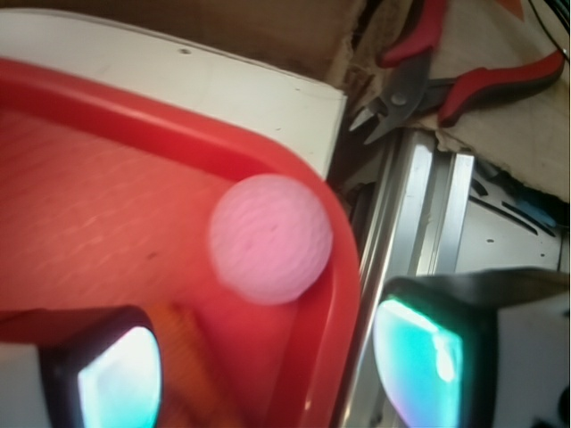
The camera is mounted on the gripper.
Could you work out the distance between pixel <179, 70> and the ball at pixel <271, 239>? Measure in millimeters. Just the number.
95
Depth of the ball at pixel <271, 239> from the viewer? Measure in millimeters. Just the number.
87
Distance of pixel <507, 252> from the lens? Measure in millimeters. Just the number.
134
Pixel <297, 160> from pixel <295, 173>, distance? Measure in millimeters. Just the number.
5
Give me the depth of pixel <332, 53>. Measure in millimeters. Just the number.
133
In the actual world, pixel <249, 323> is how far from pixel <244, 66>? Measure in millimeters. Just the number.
114
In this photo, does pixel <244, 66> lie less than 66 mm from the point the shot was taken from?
No
